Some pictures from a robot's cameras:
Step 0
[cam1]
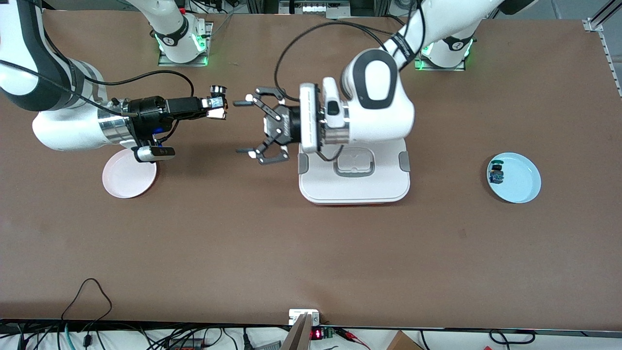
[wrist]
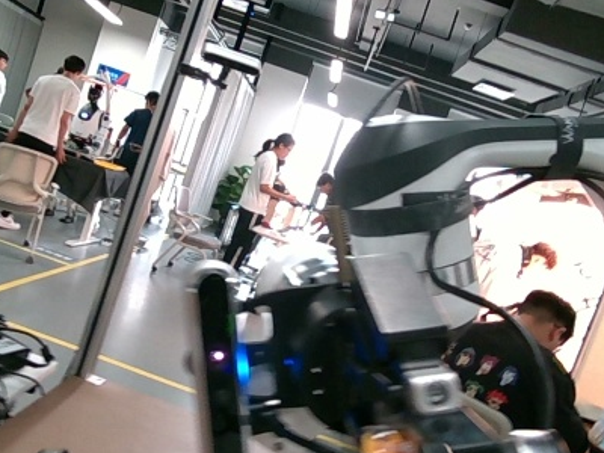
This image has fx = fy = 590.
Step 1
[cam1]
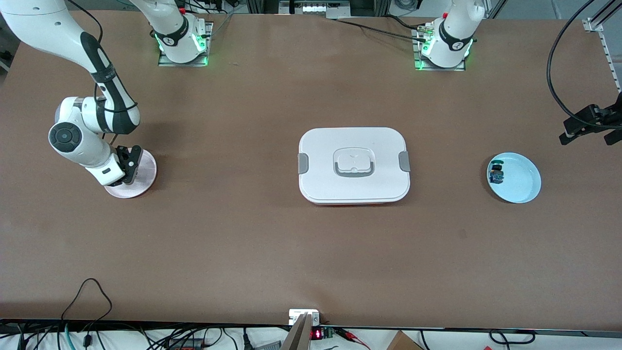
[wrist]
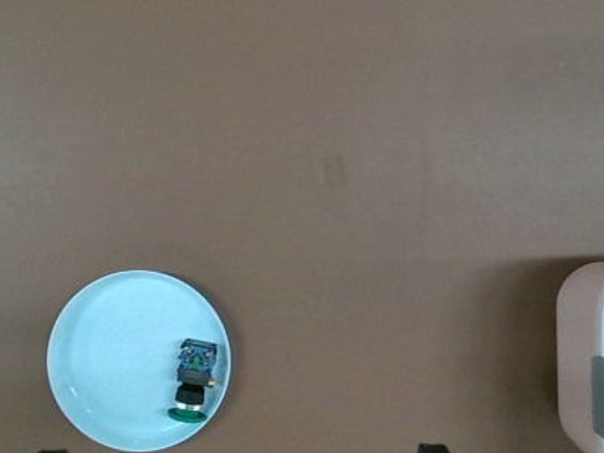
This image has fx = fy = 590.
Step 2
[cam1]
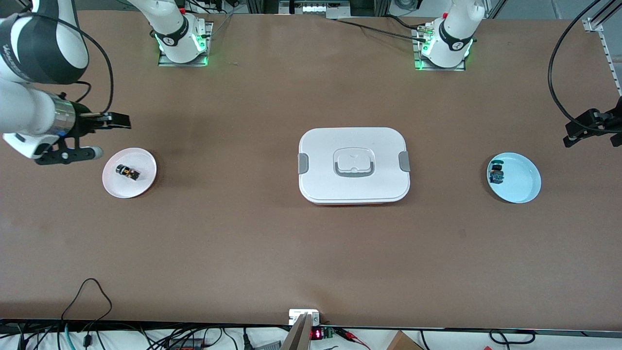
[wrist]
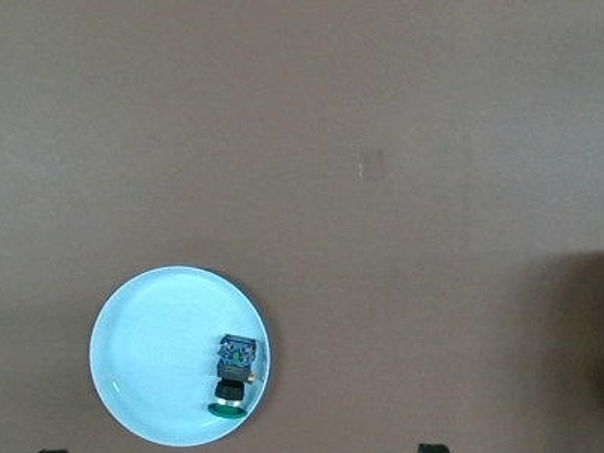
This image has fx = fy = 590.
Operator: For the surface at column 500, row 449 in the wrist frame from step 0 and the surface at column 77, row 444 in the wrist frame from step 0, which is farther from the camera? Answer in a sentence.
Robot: Seen from the camera, of the surface at column 500, row 449 in the wrist frame from step 0 and the surface at column 77, row 444 in the wrist frame from step 0 the further one is the surface at column 77, row 444 in the wrist frame from step 0.
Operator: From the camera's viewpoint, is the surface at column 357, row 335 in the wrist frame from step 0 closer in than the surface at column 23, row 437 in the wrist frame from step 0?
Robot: Yes
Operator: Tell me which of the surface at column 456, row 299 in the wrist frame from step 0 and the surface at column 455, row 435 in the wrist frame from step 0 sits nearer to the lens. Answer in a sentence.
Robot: For the surface at column 456, row 299 in the wrist frame from step 0 versus the surface at column 455, row 435 in the wrist frame from step 0, closer to the camera is the surface at column 455, row 435 in the wrist frame from step 0.
